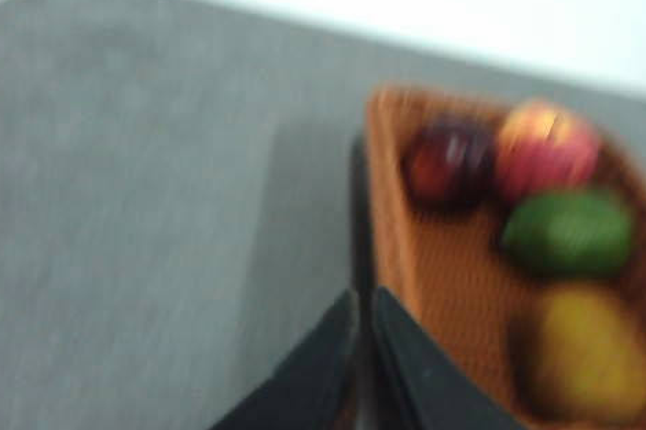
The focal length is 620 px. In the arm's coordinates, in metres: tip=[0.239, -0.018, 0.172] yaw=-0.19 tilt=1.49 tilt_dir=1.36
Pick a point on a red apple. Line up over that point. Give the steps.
Red apple: pixel (549, 150)
Going straight down, the gripper lands: below the image
Error right in the image ≈ 0.134 m
Error up in the image ≈ 0.268 m
Image right, in the arm's axes = (cos(yaw), sin(yaw)) = (cos(-0.19), sin(-0.19)) = (0.982, -0.189)
Image up, in the arm's axes = (-sin(yaw), cos(yaw)) = (0.189, 0.982)
Move = error right × image right + error up × image up = 0.134 × (0.982, -0.189) + 0.268 × (0.189, 0.982) = (0.182, 0.238) m
New position = tip + move = (0.239, -0.018) + (0.182, 0.238) = (0.421, 0.220) m
Length of the move = √(0.182² + 0.238²) = 0.300 m
Already lined up (within 0.02 m)? 0.300 ≥ 0.02, so no
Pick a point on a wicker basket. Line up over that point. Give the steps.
Wicker basket: pixel (446, 287)
Going straight down, the gripper lands: below the image
Error right in the image ≈ 0.075 m
Error up in the image ≈ 0.197 m
Image right, in the arm's axes = (cos(yaw), sin(yaw)) = (cos(-0.19), sin(-0.19)) = (0.982, -0.189)
Image up, in the arm's axes = (-sin(yaw), cos(yaw)) = (0.189, 0.982)
Move = error right × image right + error up × image up = 0.075 × (0.982, -0.189) + 0.197 × (0.189, 0.982) = (0.111, 0.179) m
New position = tip + move = (0.239, -0.018) + (0.111, 0.179) = (0.350, 0.161) m
Length of the move = √(0.111² + 0.179²) = 0.211 m
Already lined up (within 0.02 m)? 0.211 ≥ 0.02, so no
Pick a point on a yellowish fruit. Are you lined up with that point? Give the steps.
Yellowish fruit: pixel (590, 355)
Going straight down, the gripper lands: below the image
Error right in the image ≈ 0.121 m
Error up in the image ≈ 0.114 m
Image right, in the arm's axes = (cos(yaw), sin(yaw)) = (cos(-0.19), sin(-0.19)) = (0.982, -0.189)
Image up, in the arm's axes = (-sin(yaw), cos(yaw)) = (0.189, 0.982)
Move = error right × image right + error up × image up = 0.121 × (0.982, -0.189) + 0.114 × (0.189, 0.982) = (0.140, 0.089) m
New position = tip + move = (0.239, -0.018) + (0.140, 0.089) = (0.379, 0.071) m
Length of the move = √(0.140² + 0.089²) = 0.166 m
Lined up (within 0.02 m)? 0.166 ≥ 0.02, so no
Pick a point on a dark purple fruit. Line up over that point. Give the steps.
Dark purple fruit: pixel (451, 164)
Going straight down, the gripper lands: below the image
Error right in the image ≈ 0.072 m
Error up in the image ≈ 0.256 m
Image right, in the arm's axes = (cos(yaw), sin(yaw)) = (cos(-0.19), sin(-0.19)) = (0.982, -0.189)
Image up, in the arm's axes = (-sin(yaw), cos(yaw)) = (0.189, 0.982)
Move = error right × image right + error up × image up = 0.072 × (0.982, -0.189) + 0.256 × (0.189, 0.982) = (0.119, 0.238) m
New position = tip + move = (0.239, -0.018) + (0.119, 0.238) = (0.358, 0.220) m
Length of the move = √(0.119² + 0.238²) = 0.266 m
Already lined up (within 0.02 m)? 0.266 ≥ 0.02, so no
